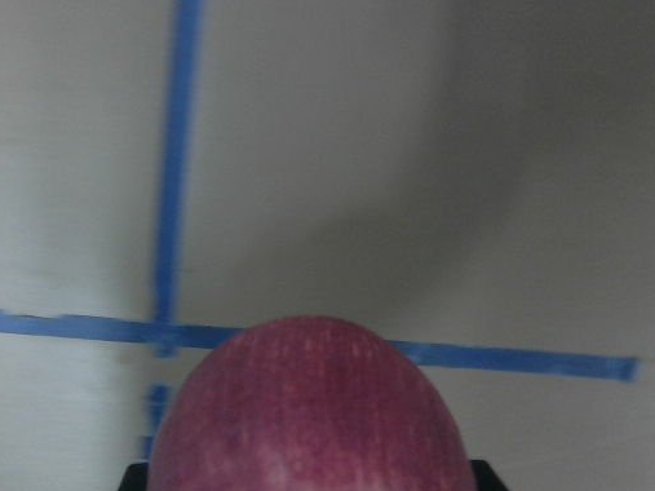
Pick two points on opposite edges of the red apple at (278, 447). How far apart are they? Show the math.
Real size ≈ 6.9 cm
Edges: (155, 447), (463, 447)
Apparent size = 463 - 155 = 308 px
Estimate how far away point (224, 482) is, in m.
0.12
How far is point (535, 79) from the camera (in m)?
0.21
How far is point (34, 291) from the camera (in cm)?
22.6
